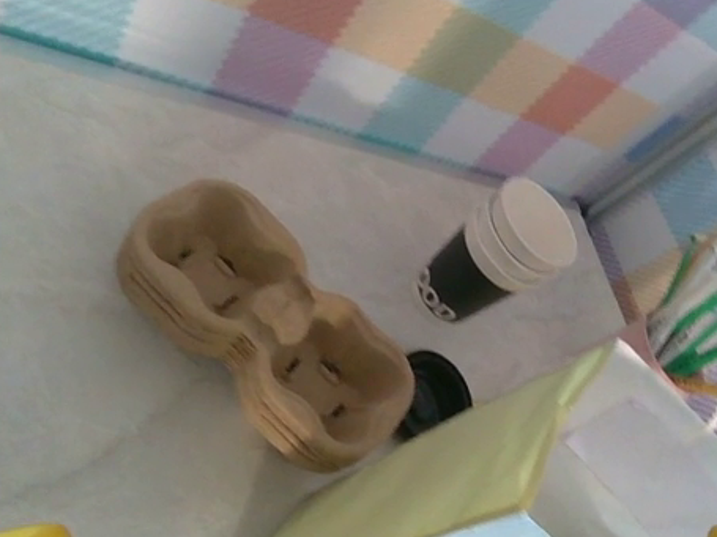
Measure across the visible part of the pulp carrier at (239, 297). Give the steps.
Actual size ≈ 21.4 cm
Edge pixels: (149, 203), (382, 444)
Apparent size = √((382 - 149)² + (444 - 203)²) = 335 px
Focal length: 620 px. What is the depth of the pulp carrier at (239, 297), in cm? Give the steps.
Depth = focal length × actual size / apparent size = 620 × 21.4 / 335 = 39.6 cm
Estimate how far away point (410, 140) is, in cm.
73.3
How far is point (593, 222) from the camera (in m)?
0.95
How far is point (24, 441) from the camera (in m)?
0.36
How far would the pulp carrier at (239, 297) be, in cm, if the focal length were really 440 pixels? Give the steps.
Depth = focal length × actual size / apparent size = 440 × 21.4 / 335 = 28.1 cm
